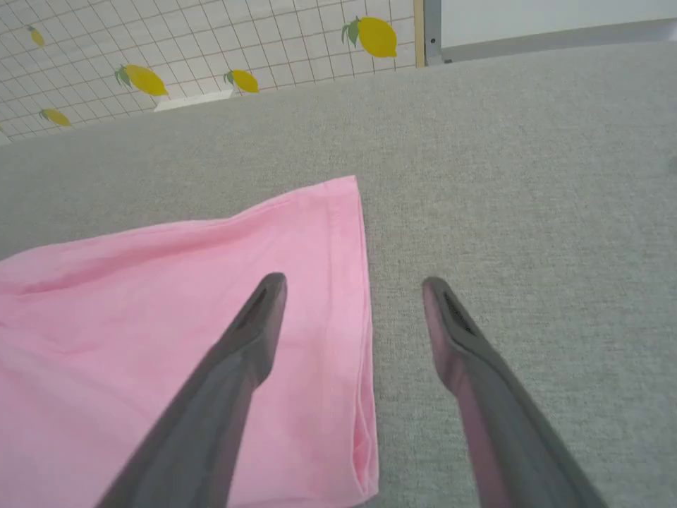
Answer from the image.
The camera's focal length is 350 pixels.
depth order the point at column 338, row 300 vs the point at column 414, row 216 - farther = The point at column 414, row 216
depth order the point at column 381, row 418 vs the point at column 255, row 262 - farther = The point at column 255, row 262
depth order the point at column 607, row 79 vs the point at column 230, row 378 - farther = The point at column 607, row 79
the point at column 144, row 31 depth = 78.1 centimetres
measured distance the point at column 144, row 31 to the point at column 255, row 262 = 87.1 centimetres
